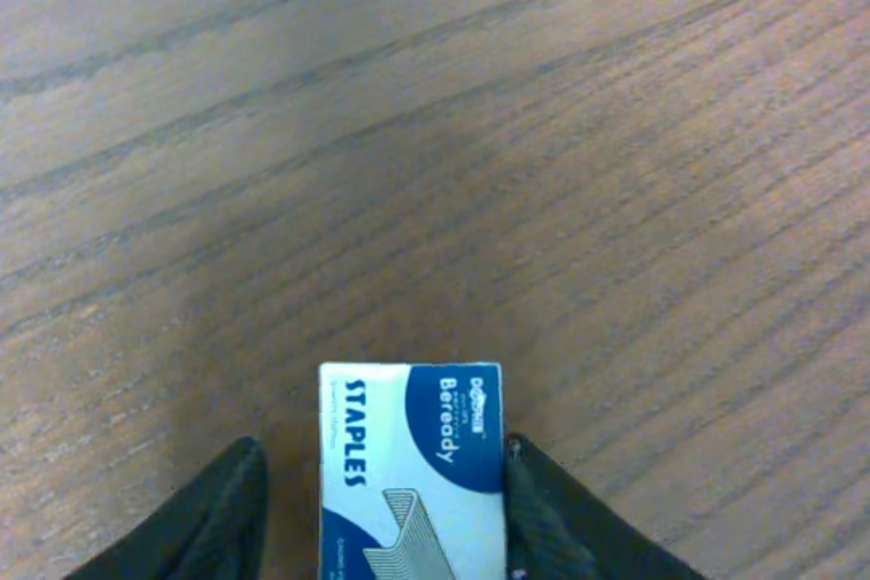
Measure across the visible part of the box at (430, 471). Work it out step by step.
True size ≈ 2.8 cm
Edge pixels: (321, 471), (501, 471)
Size in the image = 501 - 321 = 180 px
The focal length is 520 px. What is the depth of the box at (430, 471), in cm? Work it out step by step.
Distance = focal length × true size / size in the image = 520 × 2.8 / 180 = 8.1 cm
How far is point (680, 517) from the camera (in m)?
0.096
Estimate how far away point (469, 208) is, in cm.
10.6
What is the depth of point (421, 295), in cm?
10.4
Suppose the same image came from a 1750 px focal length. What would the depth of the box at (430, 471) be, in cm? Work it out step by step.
Distance = focal length × true size / size in the image = 1750 × 2.8 / 180 = 27.2 cm
